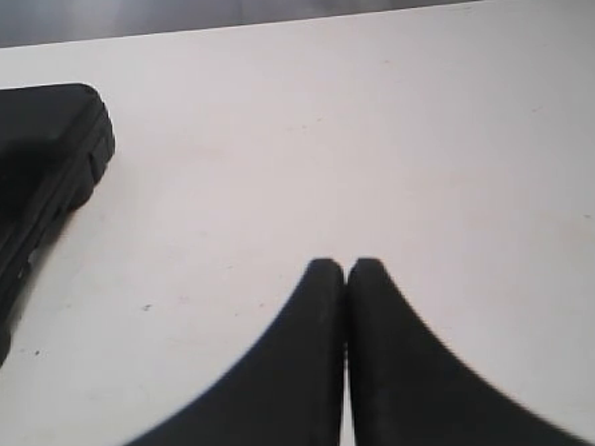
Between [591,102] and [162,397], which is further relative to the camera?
[591,102]

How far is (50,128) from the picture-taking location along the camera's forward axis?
437 millimetres

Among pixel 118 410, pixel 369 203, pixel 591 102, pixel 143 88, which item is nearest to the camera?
pixel 118 410

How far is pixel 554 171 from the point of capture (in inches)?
16.55

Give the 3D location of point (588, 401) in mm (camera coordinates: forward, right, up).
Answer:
(296, 129, -79)

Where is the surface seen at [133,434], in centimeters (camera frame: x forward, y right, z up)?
(31.8, -7.4, -9.6)

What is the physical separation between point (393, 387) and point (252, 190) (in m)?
0.376

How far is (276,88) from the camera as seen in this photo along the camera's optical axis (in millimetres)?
552

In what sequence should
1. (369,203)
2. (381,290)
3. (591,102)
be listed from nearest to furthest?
(381,290) → (369,203) → (591,102)

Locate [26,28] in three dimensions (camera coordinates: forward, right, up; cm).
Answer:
(84.9, -34.6, 24.9)

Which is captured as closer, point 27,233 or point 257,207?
point 27,233

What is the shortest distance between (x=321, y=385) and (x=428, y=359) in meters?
0.014

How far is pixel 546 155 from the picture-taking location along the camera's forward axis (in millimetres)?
433

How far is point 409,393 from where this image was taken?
0.242 feet

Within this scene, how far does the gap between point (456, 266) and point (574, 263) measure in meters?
0.063

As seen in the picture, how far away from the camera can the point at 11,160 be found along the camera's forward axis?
1.400 ft

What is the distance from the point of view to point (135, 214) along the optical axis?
17.51 inches

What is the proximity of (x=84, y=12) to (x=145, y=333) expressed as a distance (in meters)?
0.595

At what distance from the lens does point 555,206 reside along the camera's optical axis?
15.54 inches

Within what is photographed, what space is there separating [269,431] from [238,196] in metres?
0.382

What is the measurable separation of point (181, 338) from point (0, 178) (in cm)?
16.6

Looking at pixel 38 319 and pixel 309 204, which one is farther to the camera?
pixel 309 204

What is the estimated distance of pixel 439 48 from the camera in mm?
573
